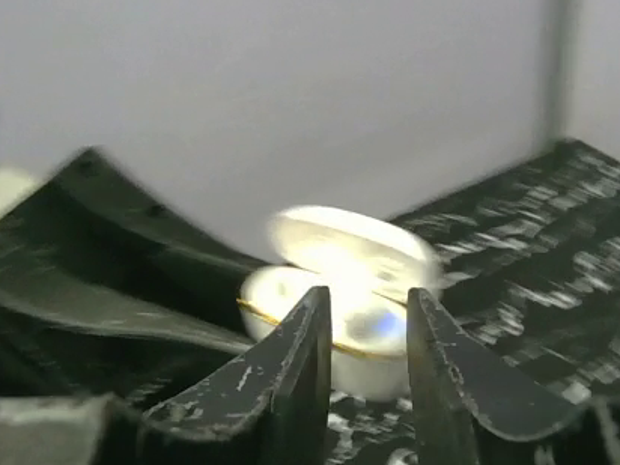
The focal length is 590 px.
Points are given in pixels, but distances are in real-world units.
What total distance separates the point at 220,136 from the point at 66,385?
0.501 metres

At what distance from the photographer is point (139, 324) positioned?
19.6 centimetres

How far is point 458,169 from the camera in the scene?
0.854 meters

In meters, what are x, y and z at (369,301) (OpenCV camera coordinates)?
(0.017, 0.020, 0.168)

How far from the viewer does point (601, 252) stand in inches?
26.96

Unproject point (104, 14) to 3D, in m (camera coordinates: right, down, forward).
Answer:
(-0.193, -0.206, 0.573)

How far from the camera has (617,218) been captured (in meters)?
0.725

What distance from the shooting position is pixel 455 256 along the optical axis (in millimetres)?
722

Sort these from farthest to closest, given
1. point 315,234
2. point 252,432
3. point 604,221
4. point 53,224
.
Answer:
point 604,221, point 53,224, point 315,234, point 252,432

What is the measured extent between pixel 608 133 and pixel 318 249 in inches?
30.89

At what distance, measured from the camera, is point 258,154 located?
718mm

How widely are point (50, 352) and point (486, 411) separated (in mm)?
179

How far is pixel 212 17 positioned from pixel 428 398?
1.922 ft

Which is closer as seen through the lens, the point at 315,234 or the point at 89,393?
the point at 315,234

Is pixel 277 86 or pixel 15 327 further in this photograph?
pixel 277 86

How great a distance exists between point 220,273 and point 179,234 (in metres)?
0.025

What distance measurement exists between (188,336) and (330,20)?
1.799 ft

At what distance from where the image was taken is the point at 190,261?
21.9cm

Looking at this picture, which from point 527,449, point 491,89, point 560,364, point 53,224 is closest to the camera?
point 527,449

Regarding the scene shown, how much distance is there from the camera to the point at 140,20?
23.15 inches

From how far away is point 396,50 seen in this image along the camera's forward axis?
2.353ft

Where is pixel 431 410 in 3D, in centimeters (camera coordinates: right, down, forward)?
(1.9, 2.8, 9.2)

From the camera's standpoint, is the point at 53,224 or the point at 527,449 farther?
the point at 53,224
